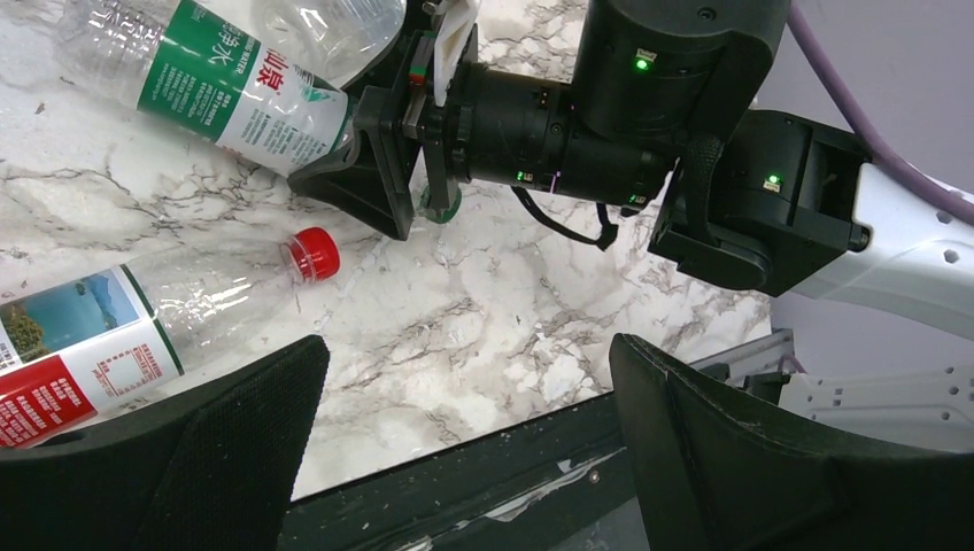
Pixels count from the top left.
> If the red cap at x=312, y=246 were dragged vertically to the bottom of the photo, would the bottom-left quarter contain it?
Yes.
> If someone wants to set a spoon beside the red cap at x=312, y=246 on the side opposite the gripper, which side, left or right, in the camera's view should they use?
Left.
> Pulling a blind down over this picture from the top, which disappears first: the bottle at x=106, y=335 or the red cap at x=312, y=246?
The red cap.
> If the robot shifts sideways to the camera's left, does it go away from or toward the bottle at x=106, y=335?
Toward.
